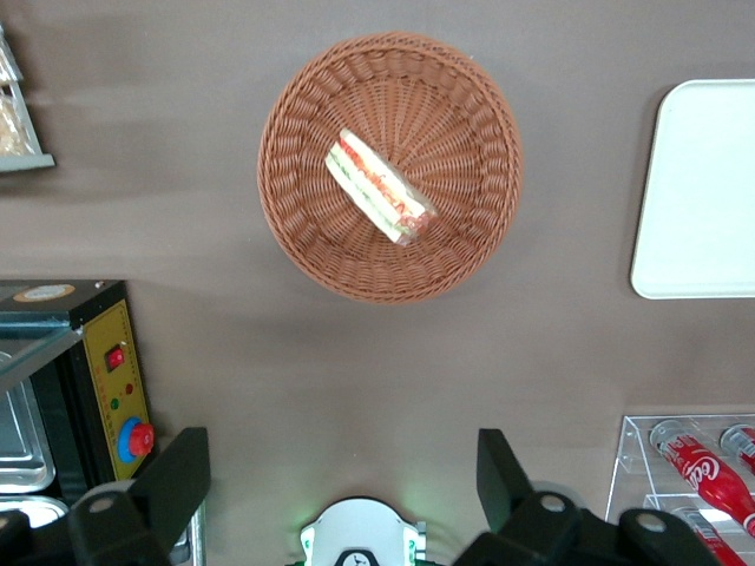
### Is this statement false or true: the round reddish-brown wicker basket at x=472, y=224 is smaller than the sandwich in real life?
False.

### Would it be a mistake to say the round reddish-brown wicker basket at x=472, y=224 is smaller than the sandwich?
Yes.

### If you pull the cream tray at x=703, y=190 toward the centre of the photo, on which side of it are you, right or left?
Left.

